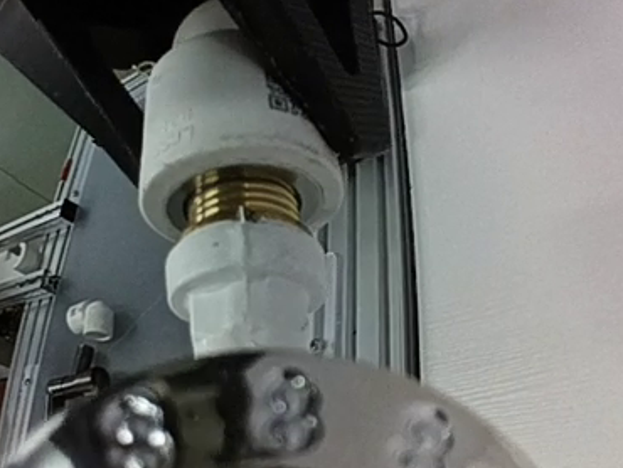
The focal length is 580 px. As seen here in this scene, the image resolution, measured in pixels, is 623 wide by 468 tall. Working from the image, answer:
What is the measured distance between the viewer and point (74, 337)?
0.683m

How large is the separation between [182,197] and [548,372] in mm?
348

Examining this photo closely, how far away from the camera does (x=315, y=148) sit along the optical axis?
0.099 m

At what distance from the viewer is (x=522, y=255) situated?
42.8 cm

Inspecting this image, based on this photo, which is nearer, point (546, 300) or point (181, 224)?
point (181, 224)

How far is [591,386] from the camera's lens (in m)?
0.353

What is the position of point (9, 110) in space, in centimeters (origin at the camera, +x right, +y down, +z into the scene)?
(-88.6, -36.2, 152.1)

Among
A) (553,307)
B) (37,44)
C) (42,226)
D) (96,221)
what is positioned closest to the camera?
(37,44)

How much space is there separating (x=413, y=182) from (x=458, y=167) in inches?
1.76

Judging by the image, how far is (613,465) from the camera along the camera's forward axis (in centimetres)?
32.1

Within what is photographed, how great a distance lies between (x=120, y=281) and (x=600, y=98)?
558mm

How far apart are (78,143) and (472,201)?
704 mm

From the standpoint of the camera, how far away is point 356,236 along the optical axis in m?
0.517

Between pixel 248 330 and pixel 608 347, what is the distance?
1.153 feet

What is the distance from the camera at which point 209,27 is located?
11.0cm

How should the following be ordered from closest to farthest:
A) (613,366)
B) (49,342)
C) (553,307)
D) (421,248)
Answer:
(613,366)
(553,307)
(421,248)
(49,342)

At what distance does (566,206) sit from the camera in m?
0.424

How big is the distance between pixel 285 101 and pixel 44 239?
842mm

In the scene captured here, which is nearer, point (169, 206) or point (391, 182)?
point (169, 206)

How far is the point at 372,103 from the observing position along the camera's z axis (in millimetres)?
108

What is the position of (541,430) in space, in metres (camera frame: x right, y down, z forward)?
(0.157, 0.133, 0.360)

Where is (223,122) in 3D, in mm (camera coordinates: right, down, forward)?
(-15, -19, 96)

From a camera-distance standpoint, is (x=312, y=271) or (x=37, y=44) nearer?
(x=312, y=271)
